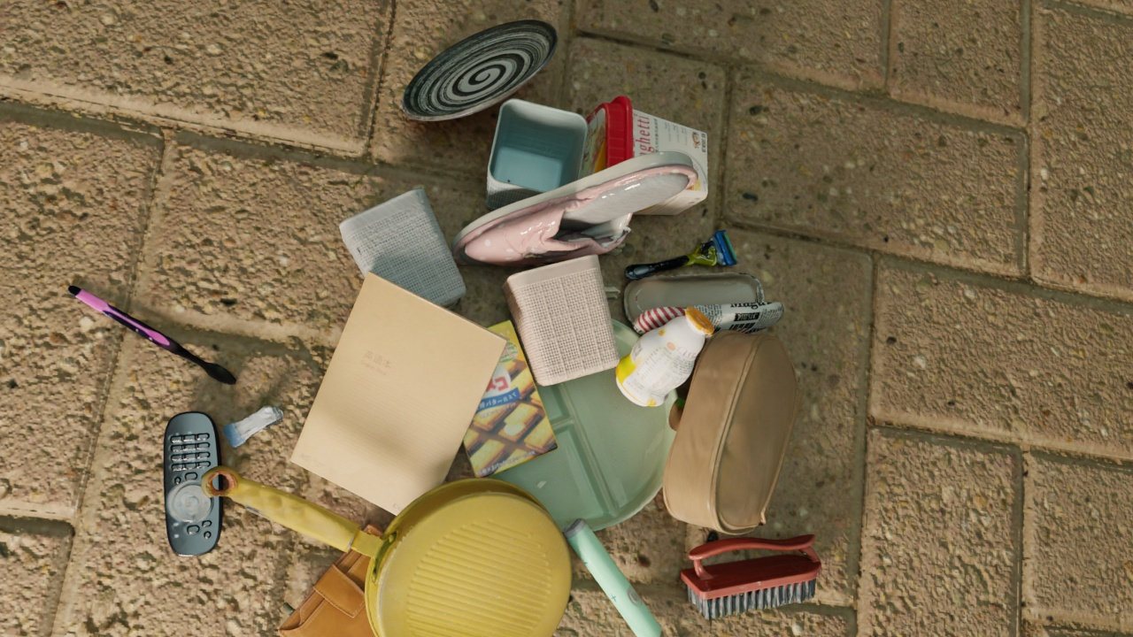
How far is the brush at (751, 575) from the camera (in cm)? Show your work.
Edge pixels: (684, 583), (819, 559)
Physical size across the view ≈ 14.2 cm
Size in the image = √((819 − 684)² + (583 − 559)²) = 137 px
Focal length ≈ 810 px
Depth = focal length × physical size / size in the image = 810 × 14.2 / 137 = 84.0 cm
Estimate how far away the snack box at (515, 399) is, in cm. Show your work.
Edge pixels: (489, 327), (538, 456)
Physical size across the view ≈ 13.9 cm
Size in the image = √((538 − 489)² + (456 − 327)²) = 138 px
Depth = focal length × physical size / size in the image = 810 × 13.9 / 138 = 81.6 cm
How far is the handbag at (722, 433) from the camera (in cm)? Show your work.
Edge pixels: (765, 332), (709, 530)
Physical size across the view ≈ 21.1 cm
Size in the image = √((765 − 709)² + (530 − 332)²) = 206 px
Depth = focal length × physical size / size in the image = 810 × 21.1 / 206 = 83.0 cm
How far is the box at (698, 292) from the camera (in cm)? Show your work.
Edge pixels: (624, 308), (783, 305)
Physical size across the view ≈ 17.0 cm
Size in the image = √((783 − 624)² + (308 − 305)²) = 159 px
Depth = focal length × physical size / size in the image = 810 × 17.0 / 159 = 86.6 cm
